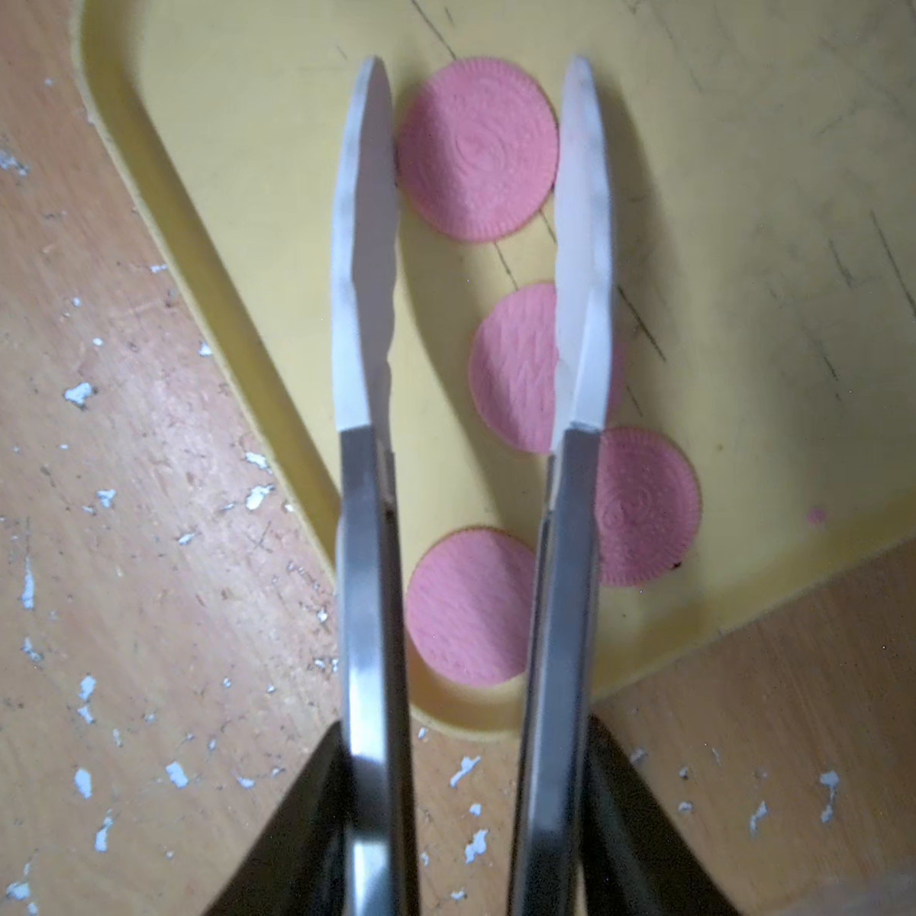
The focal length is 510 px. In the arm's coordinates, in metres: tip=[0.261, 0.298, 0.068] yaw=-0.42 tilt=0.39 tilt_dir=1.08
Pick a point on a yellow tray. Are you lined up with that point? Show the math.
Yellow tray: at (898, 188)
Where the gripper would land: (449, 624)
Error right in the image ≈ 0.122 m
Error up in the image ≈ 0.115 m
Image right, in the arm's axes = (cos(yaw), sin(yaw)) = (cos(-0.42), sin(-0.42)) = (0.913, -0.408)
Image up, in the arm's axes = (-sin(yaw), cos(yaw)) = (0.408, 0.913)
Move = error right × image right + error up × image up = 0.122 × (0.913, -0.408) + 0.115 × (0.408, 0.913) = (0.158, 0.055) m
Goal = tip + move = (0.261, 0.298) + (0.158, 0.055) = (0.419, 0.353) m
Length of the move = √(0.158² + 0.055²) = 0.167 m
Lined up (within 0.02 m)? 0.167 ≥ 0.02, so no
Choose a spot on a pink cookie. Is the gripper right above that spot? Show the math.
Pink cookie: at (476, 138)
Where the gripper would land: (449, 624)
Error right in the image ≈ 0.005 m
Error up in the image ≈ 0.125 m
Image right, in the arm's axes = (cos(yaw), sin(yaw)) = (cos(-0.42), sin(-0.42)) = (0.913, -0.408)
Image up, in the arm's axes = (-sin(yaw), cos(yaw)) = (0.408, 0.913)
Move = error right × image right + error up × image up = 0.005 × (0.913, -0.408) + 0.125 × (0.408, 0.913) = (0.056, 0.112) m
Goal = tip + move = (0.261, 0.298) + (0.056, 0.112) = (0.317, 0.410) m
Length of the move = √(0.056² + 0.112²) = 0.125 m
Lined up (within 0.02 m)? 0.125 ≥ 0.02, so no
